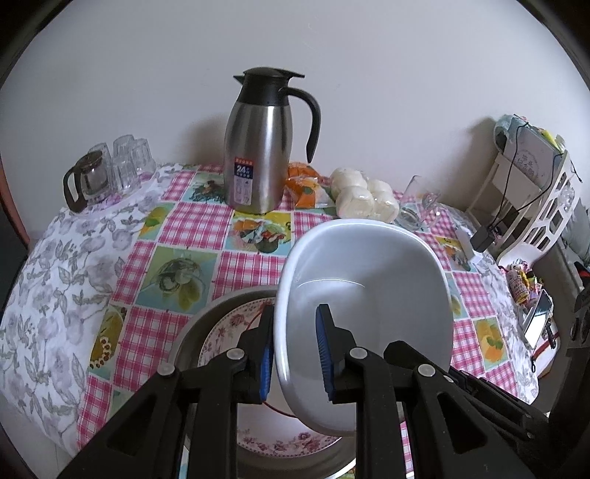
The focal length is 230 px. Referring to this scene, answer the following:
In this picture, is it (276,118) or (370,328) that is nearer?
(370,328)

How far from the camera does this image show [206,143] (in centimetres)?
51.3

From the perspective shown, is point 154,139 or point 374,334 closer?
point 374,334

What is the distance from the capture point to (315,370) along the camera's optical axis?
131 mm

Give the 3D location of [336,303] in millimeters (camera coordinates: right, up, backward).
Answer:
(31, -37, -158)

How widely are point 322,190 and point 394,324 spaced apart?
14.51 inches

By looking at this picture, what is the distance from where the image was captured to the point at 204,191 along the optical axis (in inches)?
18.23

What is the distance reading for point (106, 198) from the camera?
1.212 ft

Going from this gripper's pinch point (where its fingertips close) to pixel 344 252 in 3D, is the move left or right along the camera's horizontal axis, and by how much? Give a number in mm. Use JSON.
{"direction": "right", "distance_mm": 31}

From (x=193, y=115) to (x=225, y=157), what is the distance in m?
0.232

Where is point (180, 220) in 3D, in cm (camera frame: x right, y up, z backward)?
(-21.4, 6.2, -38.8)

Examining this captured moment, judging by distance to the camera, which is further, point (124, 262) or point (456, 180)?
point (456, 180)

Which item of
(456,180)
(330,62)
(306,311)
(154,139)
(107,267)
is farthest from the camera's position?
(456,180)

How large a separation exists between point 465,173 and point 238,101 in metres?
0.741

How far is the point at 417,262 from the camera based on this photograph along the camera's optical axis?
13.1 centimetres

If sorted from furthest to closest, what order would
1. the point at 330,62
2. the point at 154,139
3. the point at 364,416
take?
the point at 154,139, the point at 330,62, the point at 364,416

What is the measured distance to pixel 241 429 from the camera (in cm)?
16.5

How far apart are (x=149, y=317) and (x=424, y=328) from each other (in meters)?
0.323

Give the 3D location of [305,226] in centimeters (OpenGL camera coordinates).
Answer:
(2.3, 5.1, -43.5)

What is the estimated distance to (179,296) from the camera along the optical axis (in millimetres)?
294

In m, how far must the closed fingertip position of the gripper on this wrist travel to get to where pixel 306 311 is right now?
0.020

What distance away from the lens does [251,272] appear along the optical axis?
1.141 feet

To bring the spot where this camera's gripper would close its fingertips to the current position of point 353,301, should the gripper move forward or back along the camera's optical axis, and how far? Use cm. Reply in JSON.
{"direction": "forward", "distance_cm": 3.1}

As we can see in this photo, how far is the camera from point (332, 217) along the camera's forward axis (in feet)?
1.544

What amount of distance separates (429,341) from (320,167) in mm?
548

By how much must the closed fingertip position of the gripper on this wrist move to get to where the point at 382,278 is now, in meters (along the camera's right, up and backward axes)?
(0.063, 0.016, -0.023)

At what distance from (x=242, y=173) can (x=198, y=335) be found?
0.910ft
